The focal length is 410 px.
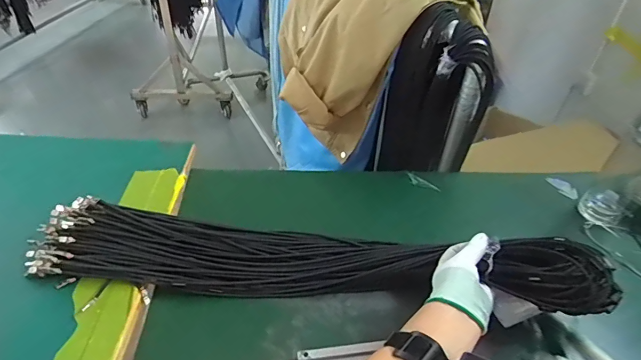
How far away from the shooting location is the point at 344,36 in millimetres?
743

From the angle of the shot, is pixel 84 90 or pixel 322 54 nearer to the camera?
pixel 322 54

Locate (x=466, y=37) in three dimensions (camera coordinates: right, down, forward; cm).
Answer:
(22.9, -22.3, 64.0)

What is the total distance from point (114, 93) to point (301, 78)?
1.93 m

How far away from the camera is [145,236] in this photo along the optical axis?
1.873 ft

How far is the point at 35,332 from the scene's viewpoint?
1.840ft

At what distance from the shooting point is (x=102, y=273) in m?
0.53

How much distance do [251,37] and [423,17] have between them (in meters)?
0.79

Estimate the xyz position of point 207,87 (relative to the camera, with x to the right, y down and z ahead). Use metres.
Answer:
(-0.546, -0.450, 1.982)

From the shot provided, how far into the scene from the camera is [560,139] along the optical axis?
55.19 inches

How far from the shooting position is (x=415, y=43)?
68.3cm

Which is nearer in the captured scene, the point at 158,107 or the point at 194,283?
the point at 194,283

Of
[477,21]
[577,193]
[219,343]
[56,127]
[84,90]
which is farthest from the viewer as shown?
[84,90]

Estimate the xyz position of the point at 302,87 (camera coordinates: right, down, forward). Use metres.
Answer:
(-0.036, -0.180, 0.792)

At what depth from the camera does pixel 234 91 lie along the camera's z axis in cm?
203.7

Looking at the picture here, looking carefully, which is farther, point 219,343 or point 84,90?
point 84,90

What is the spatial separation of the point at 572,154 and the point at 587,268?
1.12m

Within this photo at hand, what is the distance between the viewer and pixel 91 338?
480 millimetres

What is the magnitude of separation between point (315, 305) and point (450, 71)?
1.311 feet

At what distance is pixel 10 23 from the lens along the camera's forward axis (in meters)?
2.28

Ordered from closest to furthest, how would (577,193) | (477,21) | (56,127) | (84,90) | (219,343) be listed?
(219,343) < (577,193) < (477,21) < (56,127) < (84,90)

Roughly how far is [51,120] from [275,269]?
2028 millimetres

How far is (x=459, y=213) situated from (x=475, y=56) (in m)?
0.26
